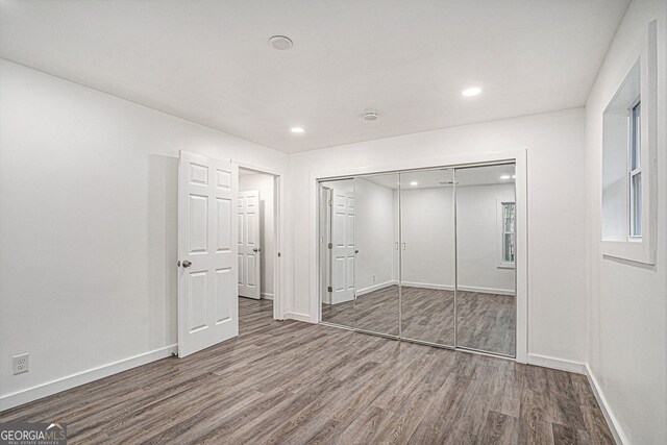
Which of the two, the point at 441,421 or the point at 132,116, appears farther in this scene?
the point at 132,116

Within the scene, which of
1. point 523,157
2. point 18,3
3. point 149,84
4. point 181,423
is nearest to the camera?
point 18,3

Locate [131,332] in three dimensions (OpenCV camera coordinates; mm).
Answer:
(-1934, 1060, 3150)

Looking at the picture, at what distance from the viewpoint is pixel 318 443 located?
81.1 inches

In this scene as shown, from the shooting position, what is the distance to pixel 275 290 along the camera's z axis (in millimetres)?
4961

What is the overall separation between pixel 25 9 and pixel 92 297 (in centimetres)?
215

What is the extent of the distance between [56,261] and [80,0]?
1952 mm

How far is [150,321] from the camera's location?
10.8ft

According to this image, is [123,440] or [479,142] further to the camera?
[479,142]

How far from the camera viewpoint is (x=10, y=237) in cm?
243

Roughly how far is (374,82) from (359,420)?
2606 mm

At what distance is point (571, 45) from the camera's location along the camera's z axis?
2.19 meters

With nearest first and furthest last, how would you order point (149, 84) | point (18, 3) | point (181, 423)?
point (18, 3)
point (181, 423)
point (149, 84)

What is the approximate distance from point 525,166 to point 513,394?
2165 mm

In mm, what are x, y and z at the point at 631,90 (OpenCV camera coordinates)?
(1758, -782, 1940)

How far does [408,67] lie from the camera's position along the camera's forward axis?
248cm

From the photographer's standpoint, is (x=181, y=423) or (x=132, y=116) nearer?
(x=181, y=423)

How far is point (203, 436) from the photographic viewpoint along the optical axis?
2121 mm

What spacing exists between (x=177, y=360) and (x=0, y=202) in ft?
6.63

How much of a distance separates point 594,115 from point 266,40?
2.66 meters

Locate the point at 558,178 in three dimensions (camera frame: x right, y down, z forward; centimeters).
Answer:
(222, -43, 325)

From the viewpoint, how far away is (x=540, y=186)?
10.9 feet

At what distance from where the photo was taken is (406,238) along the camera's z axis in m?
4.15
